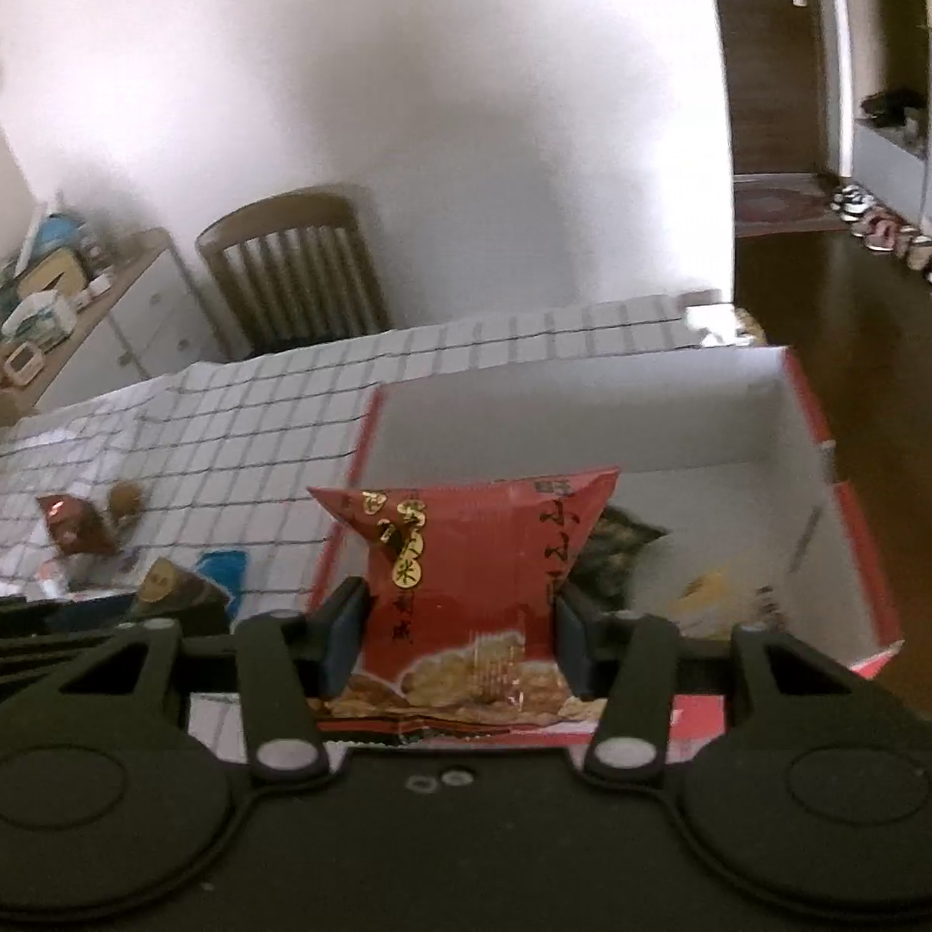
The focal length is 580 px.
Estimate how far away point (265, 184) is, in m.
1.12
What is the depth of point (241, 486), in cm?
52.5
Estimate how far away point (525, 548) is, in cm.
12.6
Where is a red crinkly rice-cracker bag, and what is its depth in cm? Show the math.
Pixel: (469, 565)
Endpoints: (463, 486), (474, 734)
Apparent size = sqrt((474 - 463)^2 + (734 - 486)^2) = 248 px
True size ≈ 5.8 cm
Distance = focal length * true size / apparent size = 580 * 5.8 / 248 = 13.6 cm
